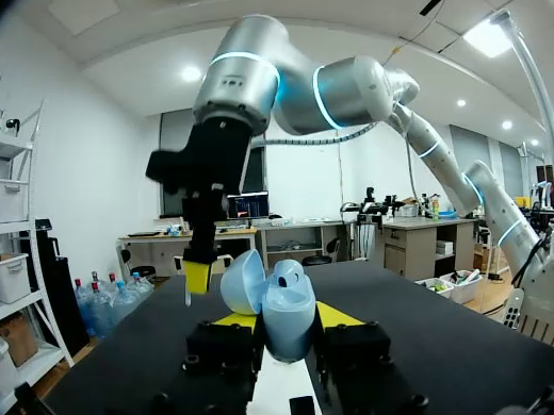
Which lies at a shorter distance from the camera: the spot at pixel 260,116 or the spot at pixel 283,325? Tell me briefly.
The closer one is the spot at pixel 283,325.

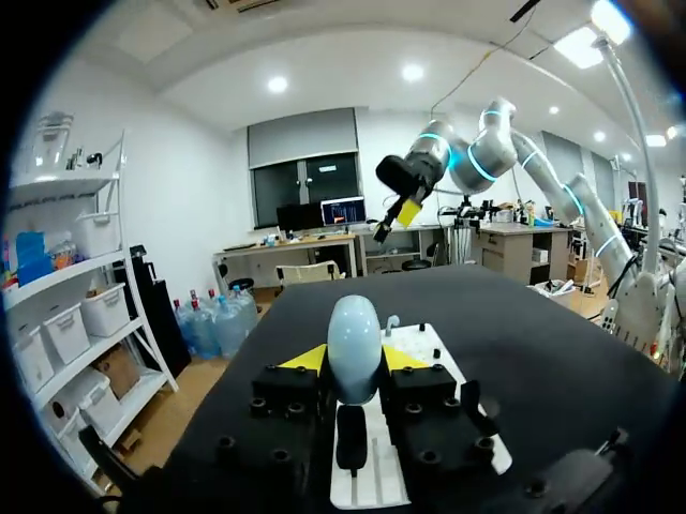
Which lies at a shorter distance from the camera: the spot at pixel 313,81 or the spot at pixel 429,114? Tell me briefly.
The closer one is the spot at pixel 313,81.

